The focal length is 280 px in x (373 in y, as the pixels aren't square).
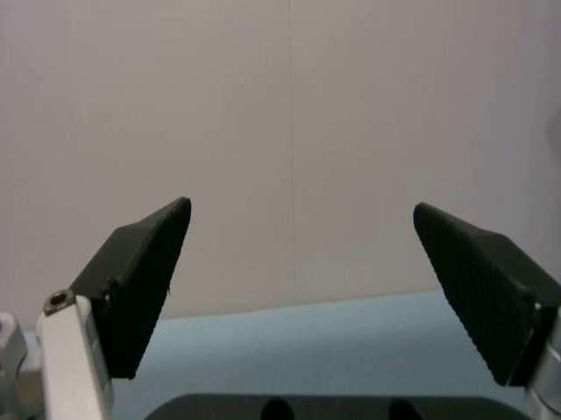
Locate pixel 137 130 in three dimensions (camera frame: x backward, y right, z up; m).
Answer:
(-0.531, -0.265, 0.114)

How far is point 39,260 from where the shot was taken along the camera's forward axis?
0.679 meters

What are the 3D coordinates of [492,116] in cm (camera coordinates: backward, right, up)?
(-63.6, 48.8, 16.1)

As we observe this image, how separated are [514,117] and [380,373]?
0.539 metres

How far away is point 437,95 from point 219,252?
538 millimetres

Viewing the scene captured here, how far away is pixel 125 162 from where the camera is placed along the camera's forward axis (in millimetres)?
558

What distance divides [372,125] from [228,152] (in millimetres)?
305

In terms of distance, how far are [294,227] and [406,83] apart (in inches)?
13.24

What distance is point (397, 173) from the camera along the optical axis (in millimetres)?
606

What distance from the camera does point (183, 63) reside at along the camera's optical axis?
0.530 metres

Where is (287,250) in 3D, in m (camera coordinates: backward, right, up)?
(-0.575, 0.019, -0.060)

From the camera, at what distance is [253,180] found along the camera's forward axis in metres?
0.558

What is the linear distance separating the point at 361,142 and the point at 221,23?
13.07 inches

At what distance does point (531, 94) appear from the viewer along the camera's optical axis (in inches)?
25.67

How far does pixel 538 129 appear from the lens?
0.652 meters

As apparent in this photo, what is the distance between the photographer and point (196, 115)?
1.760 ft

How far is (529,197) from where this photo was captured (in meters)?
0.644

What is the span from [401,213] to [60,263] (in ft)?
2.639
